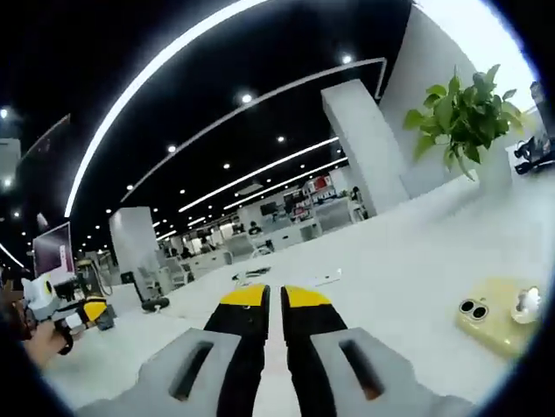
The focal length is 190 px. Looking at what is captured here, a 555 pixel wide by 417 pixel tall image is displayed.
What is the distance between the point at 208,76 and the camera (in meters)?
1.829

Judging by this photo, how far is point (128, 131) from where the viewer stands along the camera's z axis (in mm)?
2003

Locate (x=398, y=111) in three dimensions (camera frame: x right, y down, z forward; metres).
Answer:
(2.012, -1.590, 2.261)

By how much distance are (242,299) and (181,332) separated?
32.9cm

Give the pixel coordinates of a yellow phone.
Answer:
(495,314)

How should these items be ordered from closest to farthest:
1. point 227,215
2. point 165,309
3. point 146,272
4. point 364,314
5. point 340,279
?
point 364,314
point 340,279
point 165,309
point 146,272
point 227,215

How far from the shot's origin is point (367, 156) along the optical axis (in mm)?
2227

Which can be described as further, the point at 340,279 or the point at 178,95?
the point at 178,95

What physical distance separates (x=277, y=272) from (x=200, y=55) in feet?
7.709

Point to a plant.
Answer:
(465,116)

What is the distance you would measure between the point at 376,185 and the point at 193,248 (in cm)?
462.2

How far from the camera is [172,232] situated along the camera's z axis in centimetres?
480.7

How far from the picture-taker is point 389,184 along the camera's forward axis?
2096 millimetres

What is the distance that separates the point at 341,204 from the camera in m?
1.967

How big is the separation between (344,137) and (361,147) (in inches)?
12.34

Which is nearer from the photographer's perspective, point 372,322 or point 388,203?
point 372,322

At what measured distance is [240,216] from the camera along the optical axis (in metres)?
4.782

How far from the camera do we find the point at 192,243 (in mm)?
4735

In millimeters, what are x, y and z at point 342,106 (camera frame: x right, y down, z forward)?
(990, -1538, 2366)
